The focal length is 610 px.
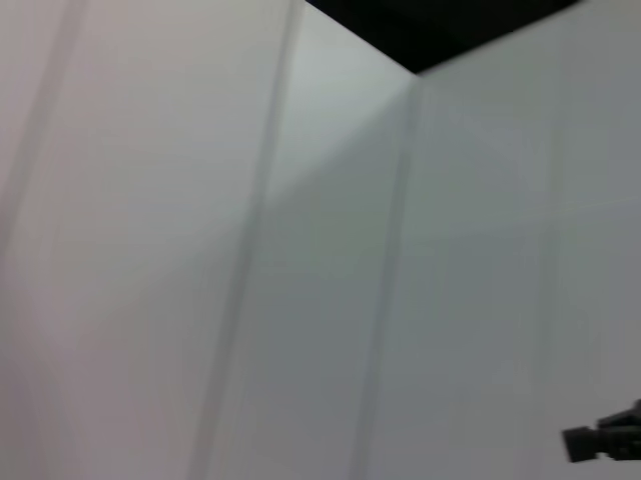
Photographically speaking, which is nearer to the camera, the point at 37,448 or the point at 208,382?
the point at 37,448

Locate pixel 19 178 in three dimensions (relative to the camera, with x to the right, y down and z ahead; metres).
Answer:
(-0.309, -0.068, 0.648)

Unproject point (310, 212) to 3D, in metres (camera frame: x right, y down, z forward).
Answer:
(-0.005, -0.046, 0.895)

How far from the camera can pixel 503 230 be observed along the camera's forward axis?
0.854 meters

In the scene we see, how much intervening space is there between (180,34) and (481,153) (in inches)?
18.40

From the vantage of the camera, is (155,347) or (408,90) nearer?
(155,347)

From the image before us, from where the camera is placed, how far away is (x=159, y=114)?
76.0cm

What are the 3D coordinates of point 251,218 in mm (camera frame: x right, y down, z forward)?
(-84, -34, 827)

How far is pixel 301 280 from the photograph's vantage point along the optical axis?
869 millimetres

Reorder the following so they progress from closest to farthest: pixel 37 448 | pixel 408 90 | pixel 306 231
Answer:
pixel 37 448, pixel 306 231, pixel 408 90

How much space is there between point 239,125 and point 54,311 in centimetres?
34.4

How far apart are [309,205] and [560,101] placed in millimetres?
378

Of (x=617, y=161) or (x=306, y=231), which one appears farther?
(x=306, y=231)

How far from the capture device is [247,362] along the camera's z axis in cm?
79.6

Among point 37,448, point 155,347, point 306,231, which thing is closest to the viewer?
point 37,448

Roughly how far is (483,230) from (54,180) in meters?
0.568

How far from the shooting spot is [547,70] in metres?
0.892

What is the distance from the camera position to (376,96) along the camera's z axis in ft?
3.329

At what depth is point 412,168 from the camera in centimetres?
103.4

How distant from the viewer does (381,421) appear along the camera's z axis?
894 millimetres

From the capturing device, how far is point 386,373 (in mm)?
918

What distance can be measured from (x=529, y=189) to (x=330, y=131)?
0.996 ft

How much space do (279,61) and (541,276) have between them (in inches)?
18.55
